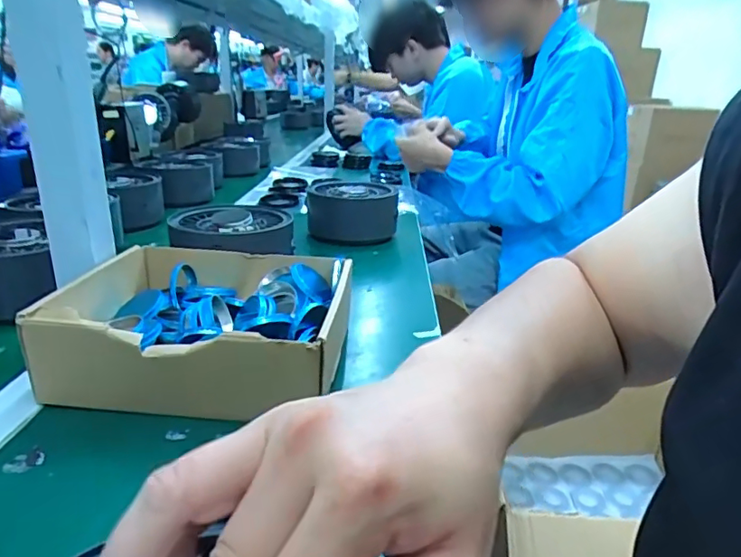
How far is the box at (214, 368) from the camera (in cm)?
43.8
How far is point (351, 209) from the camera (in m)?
0.78
